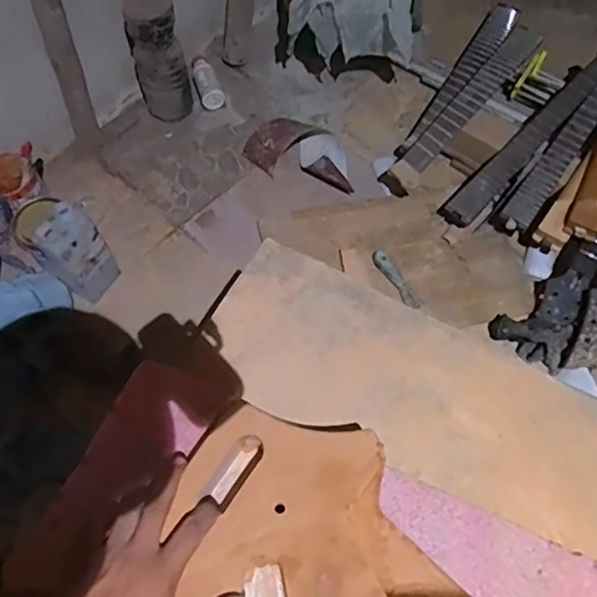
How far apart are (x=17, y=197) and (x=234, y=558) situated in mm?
883

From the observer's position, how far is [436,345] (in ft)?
2.003

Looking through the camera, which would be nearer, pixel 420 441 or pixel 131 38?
pixel 420 441

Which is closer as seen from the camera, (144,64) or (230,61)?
(144,64)

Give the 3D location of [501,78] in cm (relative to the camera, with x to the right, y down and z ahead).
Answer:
(43.6, -47.3, 122.5)

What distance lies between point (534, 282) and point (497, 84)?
44.6cm

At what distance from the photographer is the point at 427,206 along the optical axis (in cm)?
116.6

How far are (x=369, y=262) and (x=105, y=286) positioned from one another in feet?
1.678

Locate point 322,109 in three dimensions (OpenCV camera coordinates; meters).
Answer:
(0.055, -0.440, 1.325)

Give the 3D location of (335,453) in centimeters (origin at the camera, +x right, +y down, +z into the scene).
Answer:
(3.3, 13.8, 50.8)

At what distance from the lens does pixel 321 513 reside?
48.6 centimetres

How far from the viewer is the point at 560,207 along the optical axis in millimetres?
1068

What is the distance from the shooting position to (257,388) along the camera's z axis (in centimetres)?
58.5

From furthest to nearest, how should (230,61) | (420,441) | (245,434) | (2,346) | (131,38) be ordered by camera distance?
(230,61) > (131,38) > (2,346) > (420,441) > (245,434)

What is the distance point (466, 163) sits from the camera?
1.247 meters

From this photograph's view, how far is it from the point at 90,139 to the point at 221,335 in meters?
0.822

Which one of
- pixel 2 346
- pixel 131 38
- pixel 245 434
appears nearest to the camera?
pixel 245 434

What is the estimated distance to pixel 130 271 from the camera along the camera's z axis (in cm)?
112.1

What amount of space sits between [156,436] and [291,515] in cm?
15.4

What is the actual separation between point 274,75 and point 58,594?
1148 mm

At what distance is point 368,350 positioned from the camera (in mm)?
603

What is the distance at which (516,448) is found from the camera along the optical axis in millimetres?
562

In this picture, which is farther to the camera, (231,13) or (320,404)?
(231,13)
